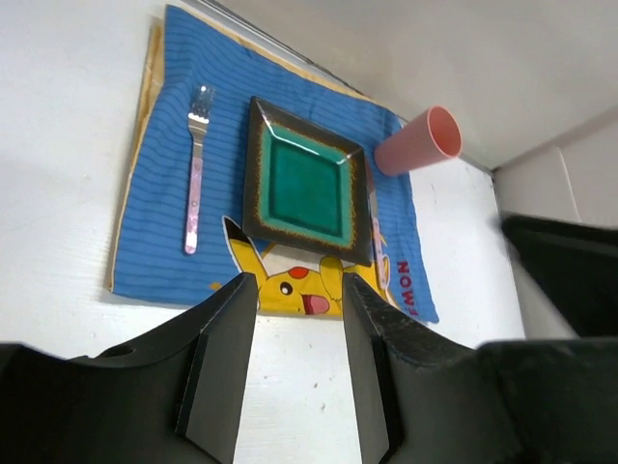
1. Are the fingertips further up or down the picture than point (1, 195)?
The fingertips are further down in the picture.
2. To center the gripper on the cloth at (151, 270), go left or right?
Left, no doubt.
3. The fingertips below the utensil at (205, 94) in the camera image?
Yes.
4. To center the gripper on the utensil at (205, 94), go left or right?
Left, no doubt.
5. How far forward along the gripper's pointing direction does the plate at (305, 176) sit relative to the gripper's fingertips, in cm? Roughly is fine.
Roughly 32 cm.
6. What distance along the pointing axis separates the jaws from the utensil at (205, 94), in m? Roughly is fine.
Estimated 0.35 m.
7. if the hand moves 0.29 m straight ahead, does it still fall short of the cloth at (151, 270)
No
